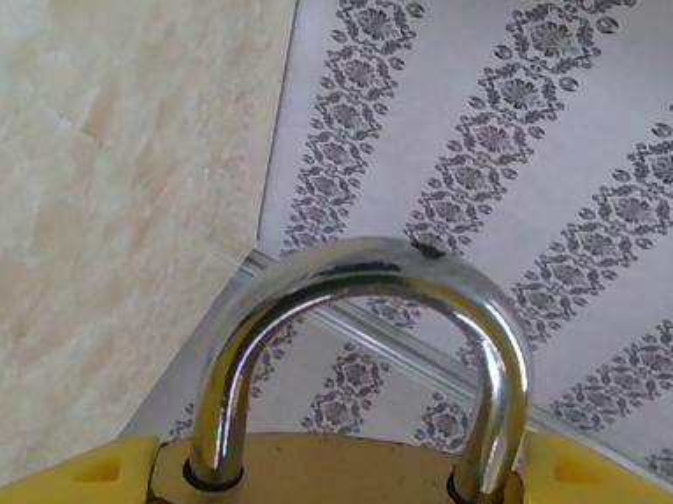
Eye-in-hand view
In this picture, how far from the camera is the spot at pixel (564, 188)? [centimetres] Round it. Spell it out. sixty-two centimetres
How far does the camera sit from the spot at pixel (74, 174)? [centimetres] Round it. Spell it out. thirty-eight centimetres
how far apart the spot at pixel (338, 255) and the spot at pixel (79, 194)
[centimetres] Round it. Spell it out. thirty-six centimetres
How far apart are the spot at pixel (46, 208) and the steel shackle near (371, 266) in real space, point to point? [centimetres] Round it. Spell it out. thirty-four centimetres
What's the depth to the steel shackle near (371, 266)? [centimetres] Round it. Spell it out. eight centimetres
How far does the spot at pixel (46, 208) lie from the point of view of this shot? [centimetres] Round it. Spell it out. thirty-seven centimetres
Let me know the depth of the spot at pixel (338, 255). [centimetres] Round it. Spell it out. eight centimetres
